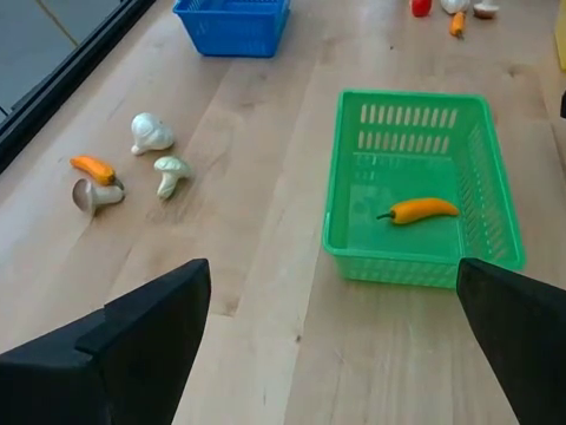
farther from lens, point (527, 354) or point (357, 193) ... point (357, 193)
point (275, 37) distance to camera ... 42 centimeters
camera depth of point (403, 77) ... 40 centimeters
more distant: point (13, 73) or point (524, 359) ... point (13, 73)
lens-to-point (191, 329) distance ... 9 centimeters
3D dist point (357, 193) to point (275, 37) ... 22 centimeters
